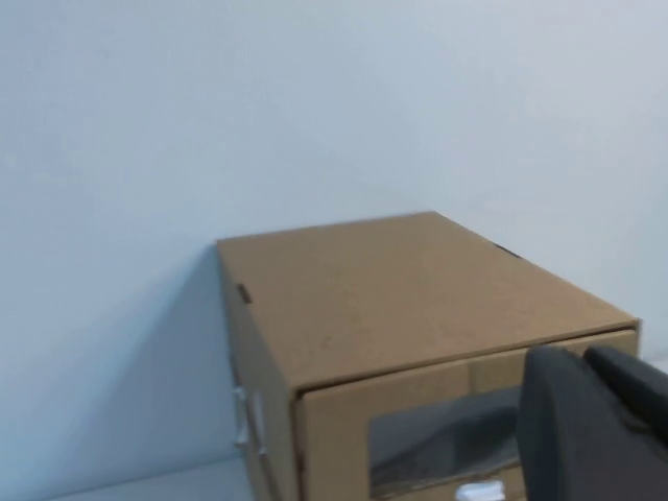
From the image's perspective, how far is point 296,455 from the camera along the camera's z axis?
0.444m

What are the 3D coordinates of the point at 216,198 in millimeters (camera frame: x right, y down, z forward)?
(-127, -65, 713)

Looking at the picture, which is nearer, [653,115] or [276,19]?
[276,19]

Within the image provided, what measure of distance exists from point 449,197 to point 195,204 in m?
0.307

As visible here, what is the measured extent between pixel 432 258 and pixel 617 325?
0.194m

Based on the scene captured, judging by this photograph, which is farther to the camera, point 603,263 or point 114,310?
point 603,263

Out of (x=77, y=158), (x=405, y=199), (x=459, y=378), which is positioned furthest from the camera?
(x=405, y=199)

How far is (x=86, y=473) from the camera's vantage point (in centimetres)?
77.6

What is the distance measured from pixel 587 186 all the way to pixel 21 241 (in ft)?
2.229

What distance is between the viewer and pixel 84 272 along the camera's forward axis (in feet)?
2.301

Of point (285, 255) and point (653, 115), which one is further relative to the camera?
point (653, 115)

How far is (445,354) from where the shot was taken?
44.9 centimetres

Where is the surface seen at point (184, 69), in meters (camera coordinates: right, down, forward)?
(-0.151, -0.194, 0.662)

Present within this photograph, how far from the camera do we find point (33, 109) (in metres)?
0.639

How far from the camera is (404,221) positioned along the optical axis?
0.755 meters

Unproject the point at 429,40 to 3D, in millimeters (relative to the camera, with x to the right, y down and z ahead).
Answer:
(112, -243, 717)

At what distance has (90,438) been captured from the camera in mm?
765

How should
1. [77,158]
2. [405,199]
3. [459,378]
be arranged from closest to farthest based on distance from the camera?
1. [459,378]
2. [77,158]
3. [405,199]

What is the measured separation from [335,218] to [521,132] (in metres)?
0.252

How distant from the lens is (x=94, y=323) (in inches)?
28.42

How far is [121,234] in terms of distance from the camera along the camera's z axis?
69.8cm

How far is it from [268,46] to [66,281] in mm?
336

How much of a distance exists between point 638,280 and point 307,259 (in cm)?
51.8
